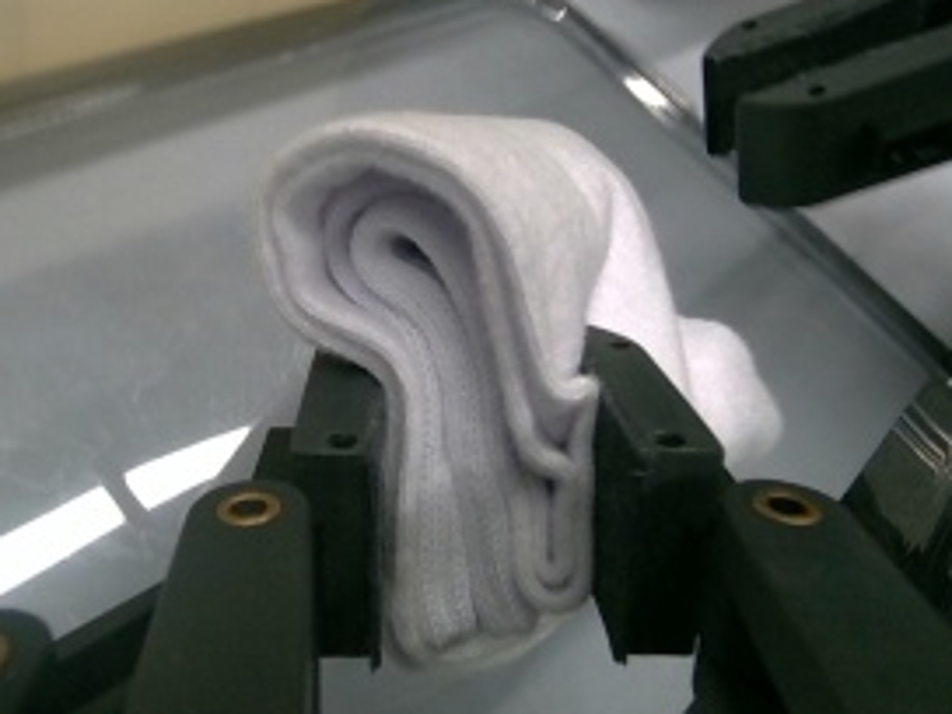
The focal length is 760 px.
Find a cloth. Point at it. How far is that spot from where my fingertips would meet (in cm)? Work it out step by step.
Where the fingertips would meet: at (466, 389), depth ~ 11.2 cm
Cloth: at (460, 236), depth ~ 8.8 cm
Ahead = object depth - fingertip depth = 8.8 - 11.2 = -2.4 cm
Right of the fingertips ~ -0.3 cm
Down from the fingertips ~ -1.9 cm
Total distance = sqrt(ahead**2 + right**2 + down**2) = sqrt((-2.4)**2 + (-0.3)**2 + (-1.9)**2) = 3.1 cm
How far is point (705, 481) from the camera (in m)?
0.071
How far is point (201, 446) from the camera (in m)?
0.129
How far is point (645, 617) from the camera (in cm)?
7.5
